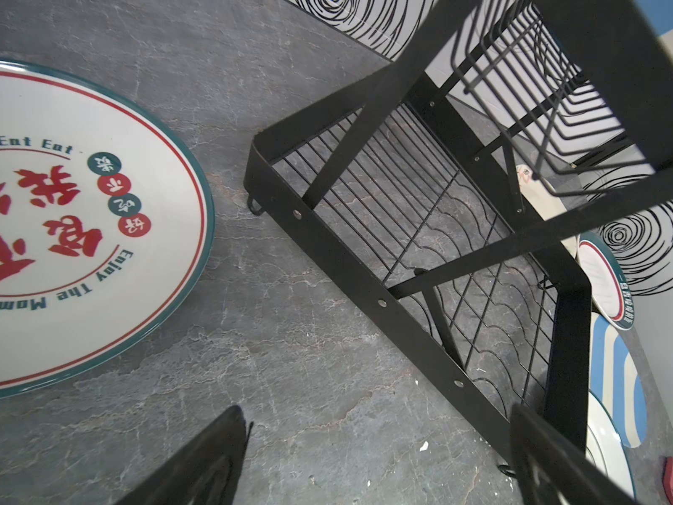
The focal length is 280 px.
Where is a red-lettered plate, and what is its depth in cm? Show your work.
Position in the image: (65, 219)
Opposite edges: (95, 85), (95, 364)
Apparent size = 364 − 85 = 279 px
Physical size ≈ 18.6 cm
Distance = focal length × physical size ÷ apparent size = 280 × 18.6 ÷ 279 = 18.7 cm
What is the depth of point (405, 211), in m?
0.348
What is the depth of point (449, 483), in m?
0.274
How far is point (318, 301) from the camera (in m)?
0.266
